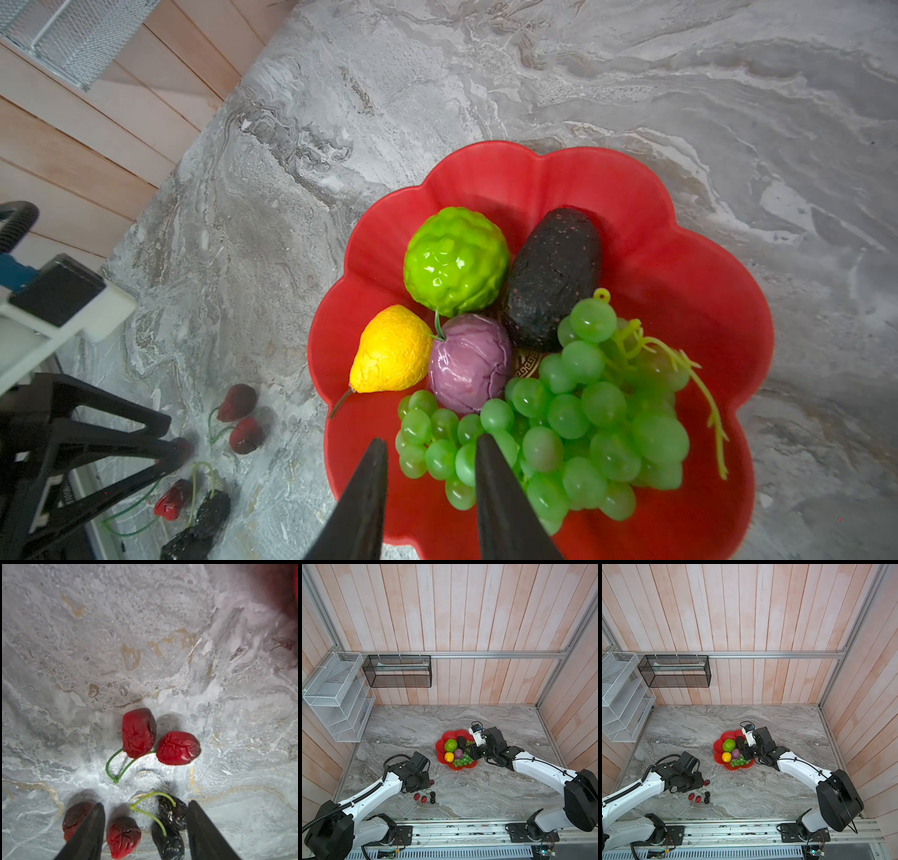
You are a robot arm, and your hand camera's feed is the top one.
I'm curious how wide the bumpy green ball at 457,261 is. ~0.063 m
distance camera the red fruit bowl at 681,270 ~0.170 m
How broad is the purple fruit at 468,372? ~0.048 m
